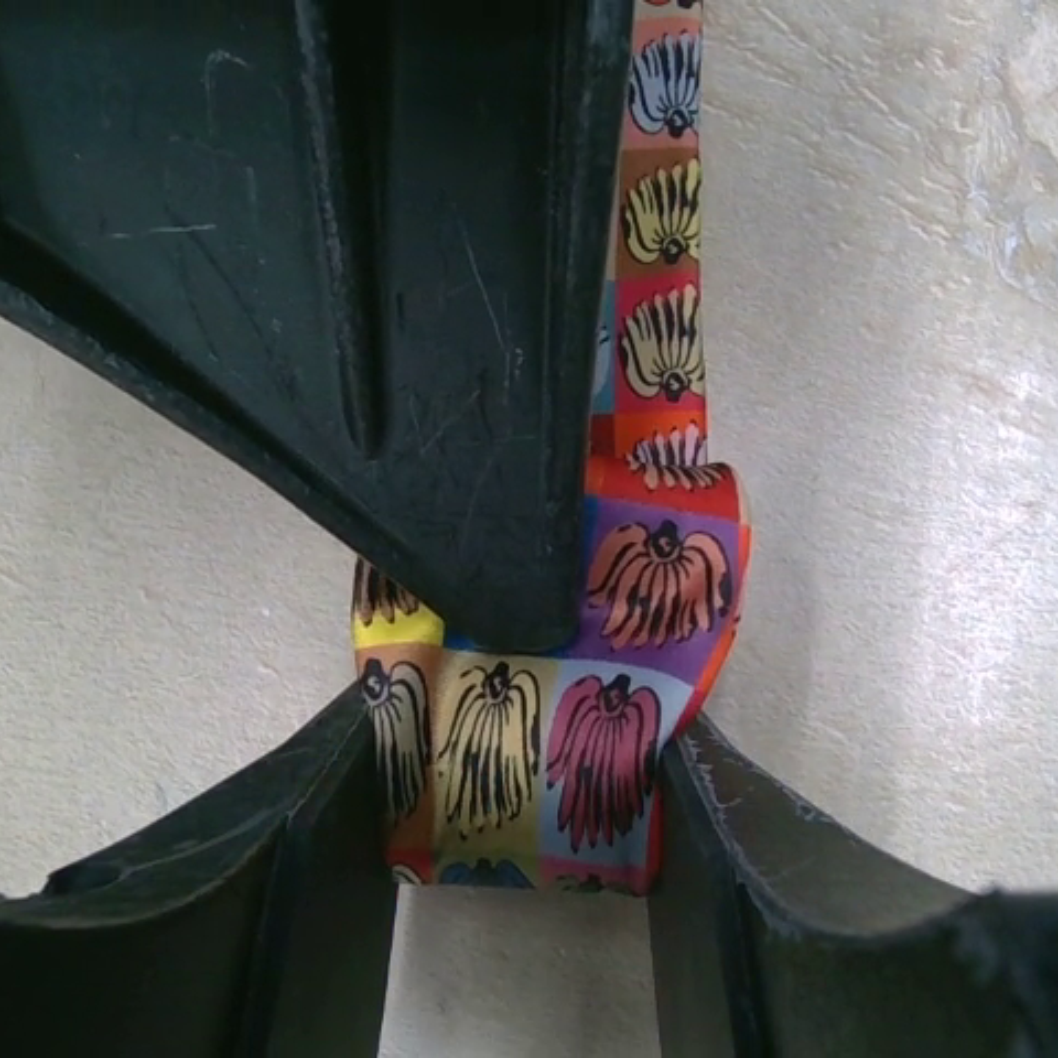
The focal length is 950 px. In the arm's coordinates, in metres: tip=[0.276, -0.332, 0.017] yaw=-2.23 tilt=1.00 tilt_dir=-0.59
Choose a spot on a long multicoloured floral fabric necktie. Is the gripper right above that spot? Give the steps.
Long multicoloured floral fabric necktie: at (525, 737)
Going straight down, the gripper lands at: (526, 689)
Error right in the picture ≈ 0.004 m
Error up in the picture ≈ -0.006 m
Picture right, in the arm's axes = (cos(yaw), sin(yaw)) = (cos(-2.23), sin(-2.23)) = (-0.612, -0.790)
Picture up, in the arm's axes = (-sin(yaw), cos(yaw)) = (0.790, -0.612)
Move = error right × picture right + error up × picture up = 0.004 × (-0.612, -0.790) + (-0.006) × (0.790, -0.612) = (-0.007, 0.001) m
Goal = tip + move = (0.276, -0.332) + (-0.007, 0.001) = (0.269, -0.331) m
Length of the move = √((-0.007)² + 0.001²) = 0.007 m
Lined up (within 0.02 m)? 0.007 < 0.02, so yes
